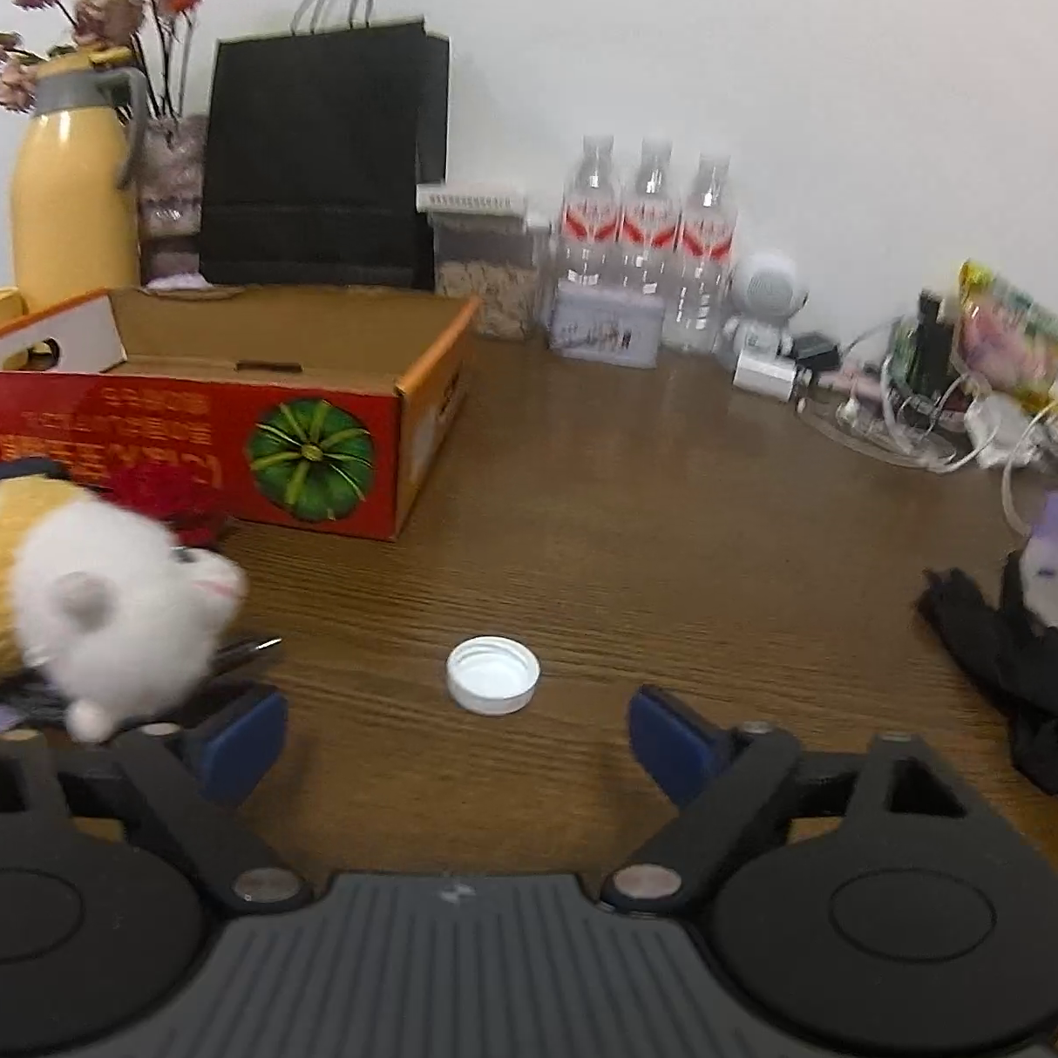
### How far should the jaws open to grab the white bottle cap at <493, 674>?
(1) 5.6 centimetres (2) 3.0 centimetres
2

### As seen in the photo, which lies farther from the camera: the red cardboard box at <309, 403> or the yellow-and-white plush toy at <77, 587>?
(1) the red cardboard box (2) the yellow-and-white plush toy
1

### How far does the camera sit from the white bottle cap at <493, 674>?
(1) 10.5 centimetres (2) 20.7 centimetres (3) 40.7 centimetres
2

